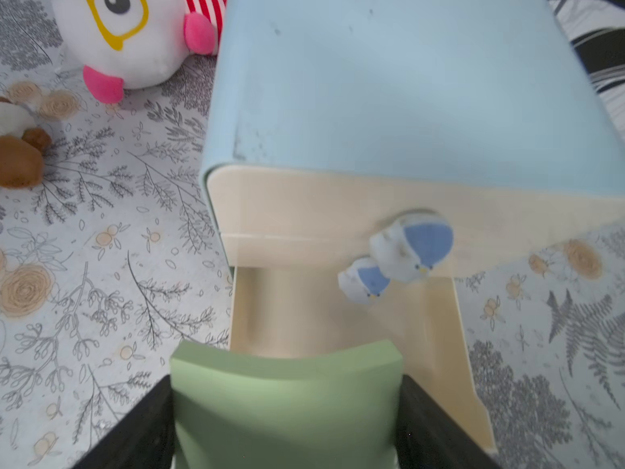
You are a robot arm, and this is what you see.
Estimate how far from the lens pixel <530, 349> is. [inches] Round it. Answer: 10 inches.
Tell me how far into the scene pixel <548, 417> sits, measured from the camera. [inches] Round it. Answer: 10 inches.
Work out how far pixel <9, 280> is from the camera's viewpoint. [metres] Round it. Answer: 0.19 metres.
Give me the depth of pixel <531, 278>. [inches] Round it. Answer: 12 inches.
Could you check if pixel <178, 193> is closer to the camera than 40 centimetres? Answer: Yes.
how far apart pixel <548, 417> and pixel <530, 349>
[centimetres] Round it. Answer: 5 centimetres.
